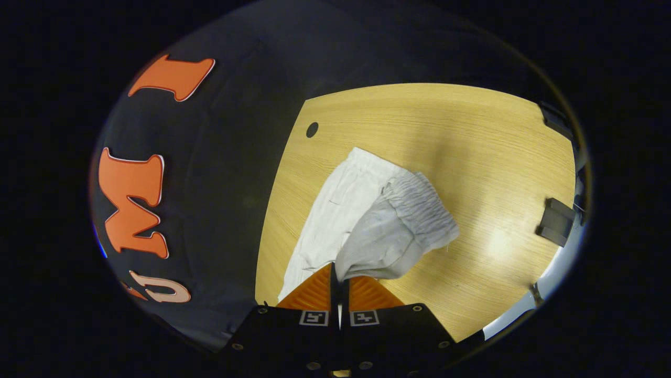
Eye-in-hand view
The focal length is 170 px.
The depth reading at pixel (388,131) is 27.9 centimetres.
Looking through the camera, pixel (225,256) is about 49.8 centimetres away.
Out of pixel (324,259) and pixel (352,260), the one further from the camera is pixel (324,259).
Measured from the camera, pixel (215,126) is 32.1 centimetres away.
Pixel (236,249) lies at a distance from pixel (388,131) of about 65.6 centimetres.
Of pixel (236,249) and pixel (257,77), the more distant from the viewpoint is pixel (236,249).
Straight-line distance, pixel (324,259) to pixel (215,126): 45.6 centimetres.
